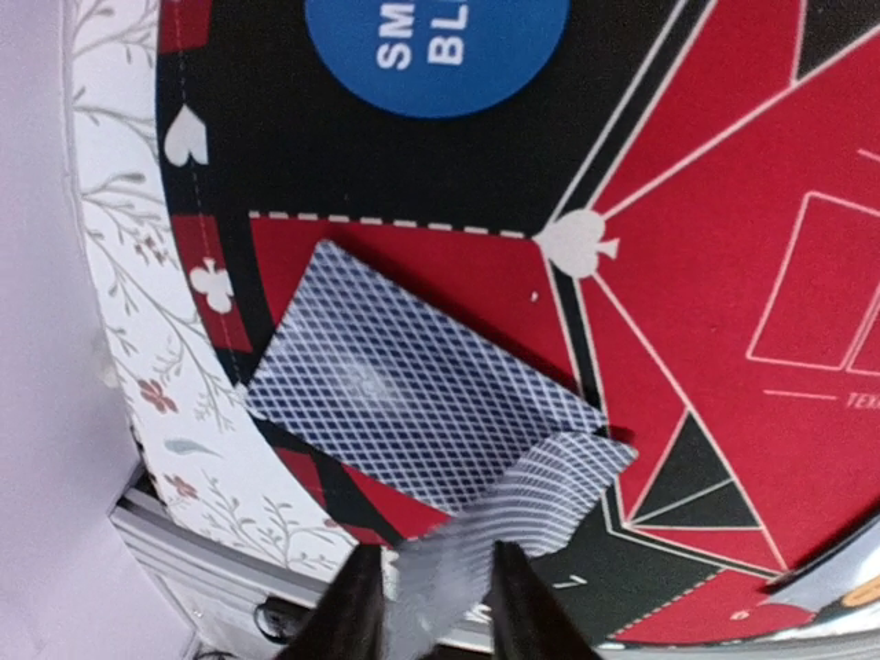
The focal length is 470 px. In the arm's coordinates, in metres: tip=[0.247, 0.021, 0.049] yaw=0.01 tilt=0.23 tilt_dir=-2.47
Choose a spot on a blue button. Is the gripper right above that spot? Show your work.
Blue button: pixel (420, 58)
Spot straight below the gripper: (464, 434)
Error right in the picture: about -0.010 m
Error up in the picture: about 0.093 m
Picture right, in the arm's axes = (cos(yaw), sin(yaw)) = (cos(0.01), sin(0.01)) = (1.000, 0.010)
Picture up, in the arm's axes = (-sin(yaw), cos(yaw)) = (-0.010, 1.000)
Move = error right * picture right + error up * picture up = -0.010 * (1.000, 0.010) + 0.093 * (-0.010, 1.000) = (-0.011, 0.093) m
Target = tip + move = (0.247, 0.021) + (-0.011, 0.093) = (0.236, 0.114) m
Distance to move = sqrt((-0.011)^2 + 0.093^2) = 0.094 m
Lined up (within 0.02 m)? 0.094 >= 0.02, so no
